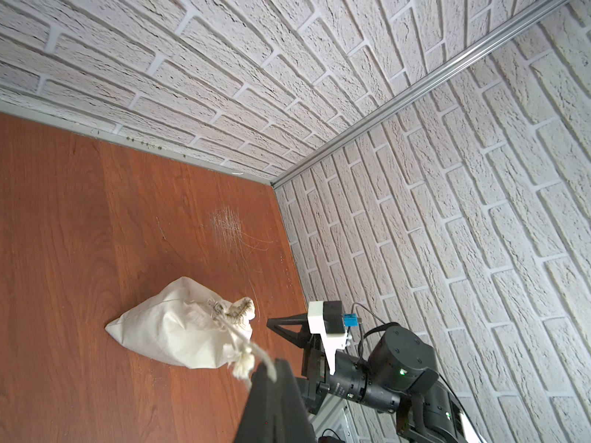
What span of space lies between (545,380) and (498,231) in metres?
0.32

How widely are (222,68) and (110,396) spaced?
57.8cm

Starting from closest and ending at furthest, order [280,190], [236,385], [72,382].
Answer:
[72,382] < [236,385] < [280,190]

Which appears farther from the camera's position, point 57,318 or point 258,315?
point 258,315

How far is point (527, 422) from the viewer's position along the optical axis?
0.60 metres

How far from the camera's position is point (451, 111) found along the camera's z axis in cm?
72.4

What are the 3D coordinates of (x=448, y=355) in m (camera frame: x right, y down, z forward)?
(0.401, 0.333, 0.685)

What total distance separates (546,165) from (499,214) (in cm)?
12.8

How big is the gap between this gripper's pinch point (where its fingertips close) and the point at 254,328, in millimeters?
597

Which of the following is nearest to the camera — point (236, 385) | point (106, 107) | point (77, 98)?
point (77, 98)

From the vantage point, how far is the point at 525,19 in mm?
635

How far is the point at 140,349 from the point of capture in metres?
0.35

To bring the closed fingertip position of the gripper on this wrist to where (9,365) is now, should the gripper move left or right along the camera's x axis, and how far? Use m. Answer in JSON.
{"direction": "left", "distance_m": 0.362}

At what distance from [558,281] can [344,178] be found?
0.56 meters

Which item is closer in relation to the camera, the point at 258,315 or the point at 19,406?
the point at 19,406

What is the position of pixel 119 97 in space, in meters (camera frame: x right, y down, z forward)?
(-0.350, -0.231, 0.472)

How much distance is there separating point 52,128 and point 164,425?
1.769ft

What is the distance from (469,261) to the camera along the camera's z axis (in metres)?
0.68

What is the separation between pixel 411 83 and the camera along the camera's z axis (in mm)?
757

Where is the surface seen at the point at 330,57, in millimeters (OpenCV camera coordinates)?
(75, -340, 570)

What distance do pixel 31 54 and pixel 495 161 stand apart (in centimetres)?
95.7

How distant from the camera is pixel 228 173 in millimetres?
809

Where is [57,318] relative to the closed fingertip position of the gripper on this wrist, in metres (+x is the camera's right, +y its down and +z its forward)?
(-0.350, 0.082, 0.246)

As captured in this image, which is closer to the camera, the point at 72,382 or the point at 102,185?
the point at 72,382

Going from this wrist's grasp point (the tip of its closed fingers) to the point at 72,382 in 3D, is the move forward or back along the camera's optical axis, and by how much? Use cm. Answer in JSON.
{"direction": "forward", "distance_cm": 23.4}

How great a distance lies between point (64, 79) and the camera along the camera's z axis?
1.329 ft

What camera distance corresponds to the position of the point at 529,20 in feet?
2.08
